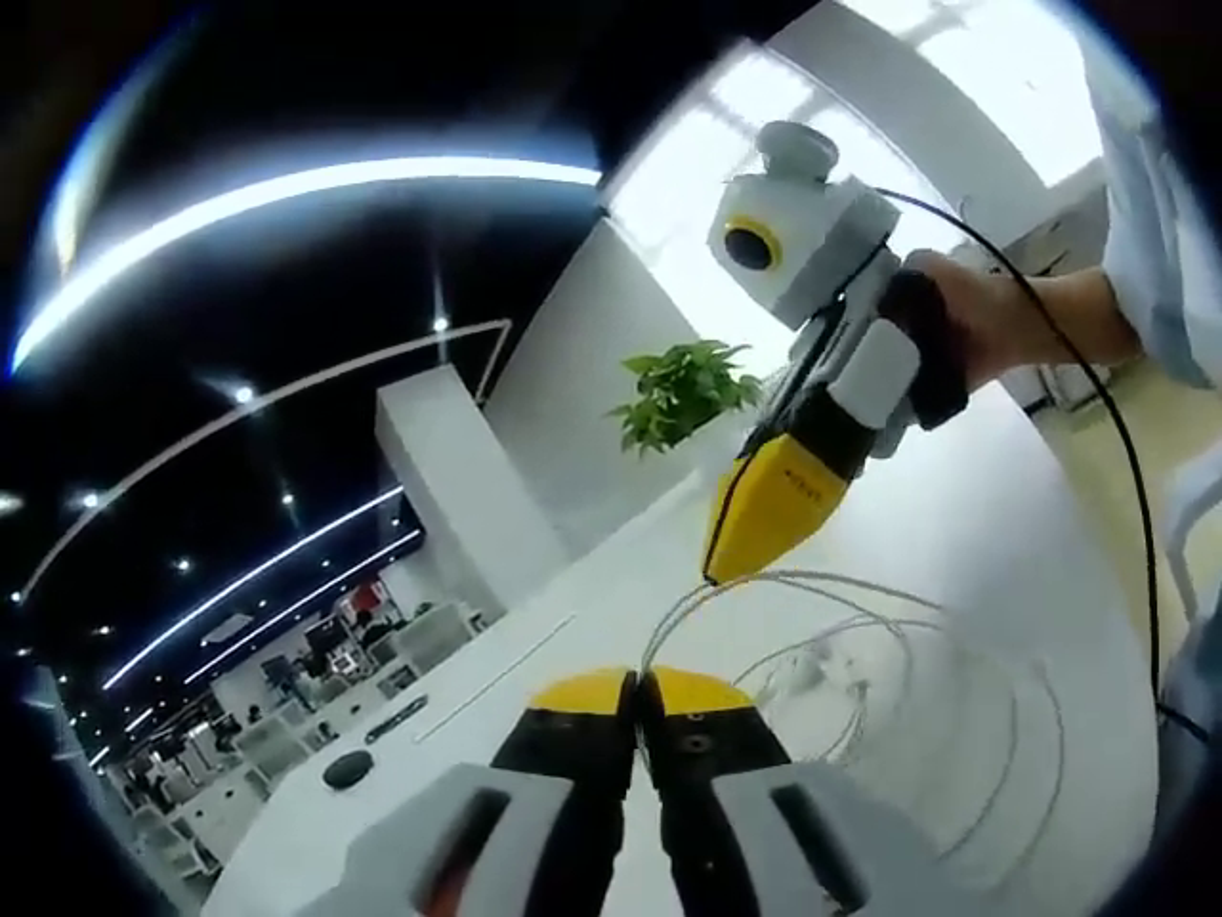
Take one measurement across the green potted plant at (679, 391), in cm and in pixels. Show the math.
Actual span ≈ 30.3 cm
Opposite edges: (618, 415), (732, 372)
Span in pixels = √((732 − 618)² + (415 − 372)²) = 122 px
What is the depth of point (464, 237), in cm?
218.0
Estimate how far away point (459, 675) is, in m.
0.61
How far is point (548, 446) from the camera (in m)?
3.83
